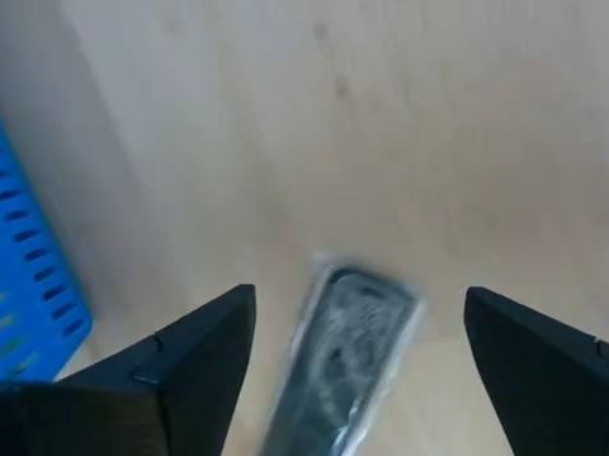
Between the spot at (491, 352) and the spot near (343, 355), what's closest to the camera?
Answer:
spot at (491, 352)
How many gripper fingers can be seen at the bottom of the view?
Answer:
Two gripper fingers
Say the depth of the spot at (133, 299). Give it in millimetres.
Answer:
154
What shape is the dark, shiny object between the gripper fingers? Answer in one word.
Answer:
Rectangular
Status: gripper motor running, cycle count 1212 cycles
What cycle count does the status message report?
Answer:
1212 cycles
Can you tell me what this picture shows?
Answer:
A blurry view past two dark gripper fingers shows a long dark, shiny object with pale edges on a light wood-toned surface, with part of a slotted blue plastic item at the left.
